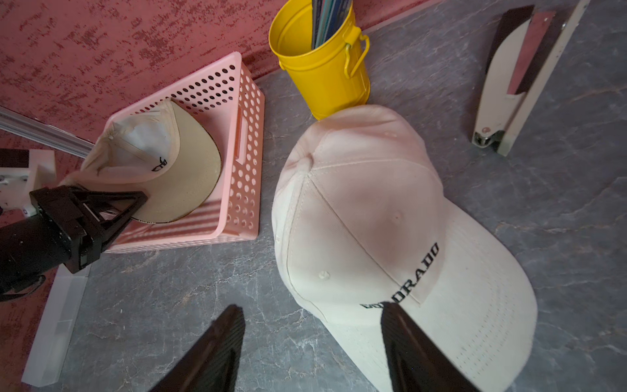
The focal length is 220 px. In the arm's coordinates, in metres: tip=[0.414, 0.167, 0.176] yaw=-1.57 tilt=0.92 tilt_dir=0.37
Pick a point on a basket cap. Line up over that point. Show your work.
Basket cap: at (183, 170)
Going straight down, the gripper lands at: (357, 303)
Error right in the image ≈ -0.290 m
Error up in the image ≈ 0.174 m
Image right, in the arm's axes = (cos(yaw), sin(yaw)) = (cos(-1.57), sin(-1.57)) = (0.001, -1.000)
Image up, in the arm's axes = (-sin(yaw), cos(yaw)) = (1.000, 0.001)
Move = error right × image right + error up × image up = -0.290 × (0.001, -1.000) + 0.174 × (1.000, 0.001) = (0.174, 0.290) m
Target = tip + move = (0.414, 0.167) + (0.174, 0.290) = (0.588, 0.457) m
Distance to move = √(0.174² + 0.290²) = 0.338 m
Lined up before the move (within 0.02 m)? 0.338 ≥ 0.02, so no
